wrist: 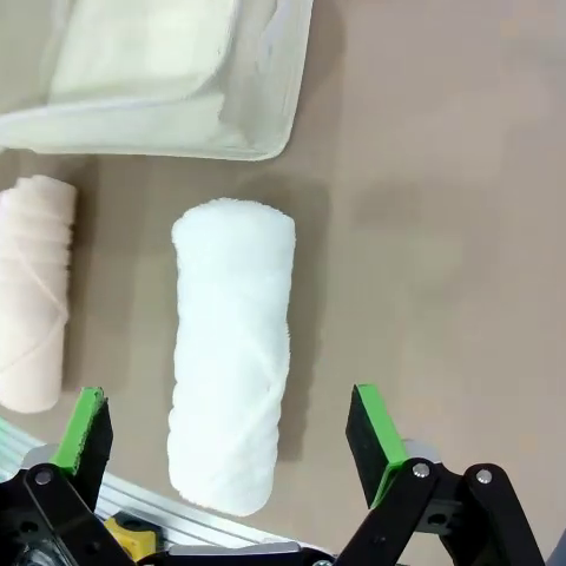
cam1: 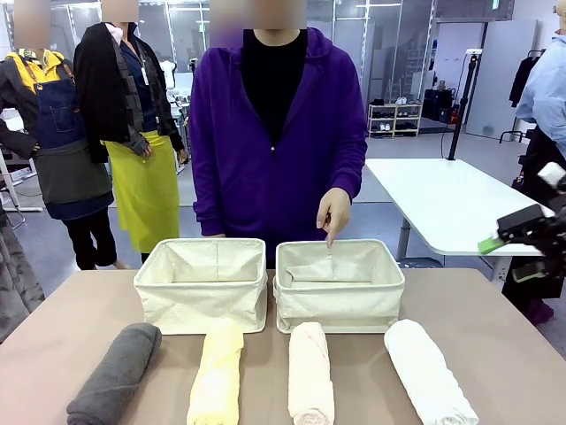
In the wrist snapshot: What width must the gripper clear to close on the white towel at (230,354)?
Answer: approx. 7.7 centimeters
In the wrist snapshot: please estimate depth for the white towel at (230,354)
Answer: approx. 26.1 centimeters
